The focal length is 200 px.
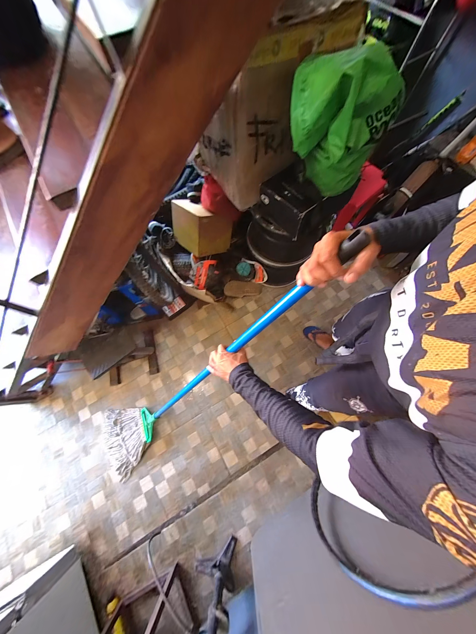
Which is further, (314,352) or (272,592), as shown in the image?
(314,352)

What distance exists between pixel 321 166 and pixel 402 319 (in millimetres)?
659

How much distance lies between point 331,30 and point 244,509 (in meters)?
1.95

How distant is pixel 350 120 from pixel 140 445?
1622 mm

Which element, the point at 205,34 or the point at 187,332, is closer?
the point at 205,34

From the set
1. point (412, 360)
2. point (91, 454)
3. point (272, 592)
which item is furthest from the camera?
point (91, 454)

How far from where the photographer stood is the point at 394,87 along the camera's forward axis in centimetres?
52.8

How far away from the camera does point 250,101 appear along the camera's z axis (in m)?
0.64

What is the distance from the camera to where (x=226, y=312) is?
1.41 meters

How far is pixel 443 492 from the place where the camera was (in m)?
0.17

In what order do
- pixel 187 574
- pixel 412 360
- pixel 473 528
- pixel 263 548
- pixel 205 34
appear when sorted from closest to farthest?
pixel 473 528, pixel 412 360, pixel 205 34, pixel 263 548, pixel 187 574

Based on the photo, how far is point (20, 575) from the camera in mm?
1004

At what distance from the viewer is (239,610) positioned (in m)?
0.89

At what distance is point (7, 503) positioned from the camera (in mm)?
1111

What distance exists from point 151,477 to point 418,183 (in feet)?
7.25

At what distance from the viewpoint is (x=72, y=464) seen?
1162 millimetres

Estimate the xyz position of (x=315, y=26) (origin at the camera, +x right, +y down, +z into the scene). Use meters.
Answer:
(0.221, -0.827, 0.582)

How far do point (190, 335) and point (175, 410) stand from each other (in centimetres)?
47.0

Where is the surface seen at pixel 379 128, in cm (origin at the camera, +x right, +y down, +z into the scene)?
(41.3, -54.9, 59.6)

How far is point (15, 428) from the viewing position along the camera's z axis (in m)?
1.22

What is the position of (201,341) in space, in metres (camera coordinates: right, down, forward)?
(-0.244, 0.165, 1.368)

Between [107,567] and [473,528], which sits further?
[107,567]

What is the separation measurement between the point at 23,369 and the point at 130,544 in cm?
102.6
